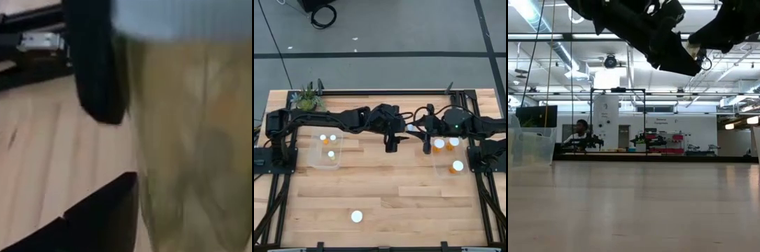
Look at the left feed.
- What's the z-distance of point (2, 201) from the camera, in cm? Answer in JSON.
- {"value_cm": 35.8}
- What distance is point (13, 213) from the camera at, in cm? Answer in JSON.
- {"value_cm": 34.5}
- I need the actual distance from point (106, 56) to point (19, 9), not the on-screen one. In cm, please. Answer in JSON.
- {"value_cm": 52.0}
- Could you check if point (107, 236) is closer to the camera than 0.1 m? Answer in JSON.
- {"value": true}
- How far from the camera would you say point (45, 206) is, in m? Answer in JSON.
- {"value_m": 0.339}
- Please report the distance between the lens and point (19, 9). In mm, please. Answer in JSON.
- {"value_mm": 552}
